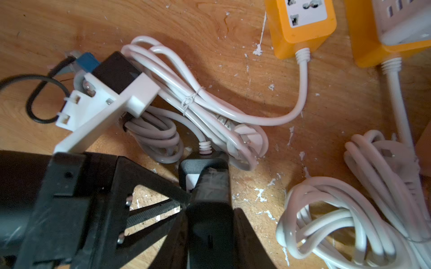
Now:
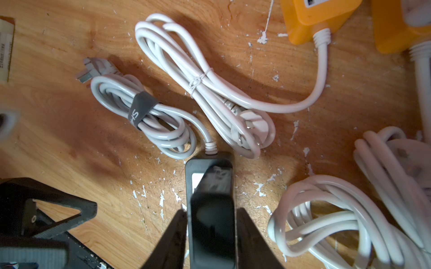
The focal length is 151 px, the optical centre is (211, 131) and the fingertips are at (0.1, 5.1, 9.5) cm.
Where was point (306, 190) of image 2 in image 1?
[308, 192]
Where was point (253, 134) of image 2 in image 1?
[248, 147]
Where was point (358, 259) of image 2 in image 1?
[354, 254]
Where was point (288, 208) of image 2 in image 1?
[295, 210]
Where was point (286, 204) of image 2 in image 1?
[294, 207]
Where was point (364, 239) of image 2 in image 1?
[360, 234]
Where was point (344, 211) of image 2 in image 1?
[339, 210]
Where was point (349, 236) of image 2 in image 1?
[344, 233]
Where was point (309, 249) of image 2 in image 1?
[313, 250]
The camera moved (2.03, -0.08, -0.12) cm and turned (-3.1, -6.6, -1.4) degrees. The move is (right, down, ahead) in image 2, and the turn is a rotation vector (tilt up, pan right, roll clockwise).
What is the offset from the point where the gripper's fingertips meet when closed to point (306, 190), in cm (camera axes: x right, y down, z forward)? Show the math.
Same point in image 1: (308, 192)
Lens distortion: small
Corrected for the turn = (308, 192) rotated by (3.1, 6.6, 1.4) degrees = (331, 190)
Parallax in x = 331 - 306 = 25 px
Pixels from centre = 331 - 211 = 120 px
Depth = (focal length * move right - pixels from centre * move ahead) / parallax = (151 * 2.03 - 120 * (-0.12)) / 25 = (306.53 - (-14.4)) / 25 = 320.93 / 25 = 12.8 cm
Right of the camera: about 8.1 cm
Down from the camera: about 4.7 cm
Offset = (right, down, depth) - fingertips = (8.1, 4.7, 12.8) - (0.1, 5.1, 9.5) = (8.0, -0.4, 3.3) cm
Between the fingers? no
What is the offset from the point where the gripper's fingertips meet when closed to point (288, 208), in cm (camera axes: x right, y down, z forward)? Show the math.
Same point in image 1: (295, 210)
Lens distortion: small
Corrected for the turn = (295, 210) rotated by (3.1, 6.6, 1.4) degrees = (315, 207)
Parallax in x = 315 - 288 = 27 px
Pixels from centre = 315 - 211 = 104 px
Depth = (focal length * move right - pixels from centre * move ahead) / parallax = (151 * 2.03 - 104 * (-0.12)) / 27 = (306.53 - (-12.48)) / 27 = 319.01 / 27 = 11.8 cm
Right of the camera: about 6.0 cm
Down from the camera: about 5.7 cm
Offset = (right, down, depth) - fingertips = (6.0, 5.7, 11.8) - (0.1, 5.1, 9.5) = (5.9, 0.6, 2.3) cm
Between the fingers? no
